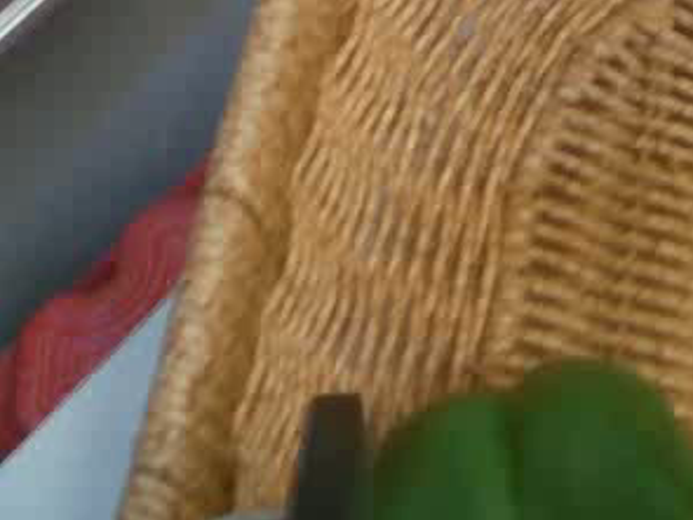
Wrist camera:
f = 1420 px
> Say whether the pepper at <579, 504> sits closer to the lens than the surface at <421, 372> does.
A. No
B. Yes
B. Yes
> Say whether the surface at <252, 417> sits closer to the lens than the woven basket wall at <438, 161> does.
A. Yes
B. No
A. Yes
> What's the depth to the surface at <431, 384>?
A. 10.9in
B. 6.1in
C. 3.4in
A. 10.9in
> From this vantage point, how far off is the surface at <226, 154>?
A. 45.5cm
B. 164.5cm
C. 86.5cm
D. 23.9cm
D. 23.9cm
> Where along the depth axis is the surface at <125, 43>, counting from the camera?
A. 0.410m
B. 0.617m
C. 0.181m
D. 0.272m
B. 0.617m
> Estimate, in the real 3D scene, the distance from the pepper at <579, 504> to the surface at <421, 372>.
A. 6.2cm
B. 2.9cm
A. 6.2cm
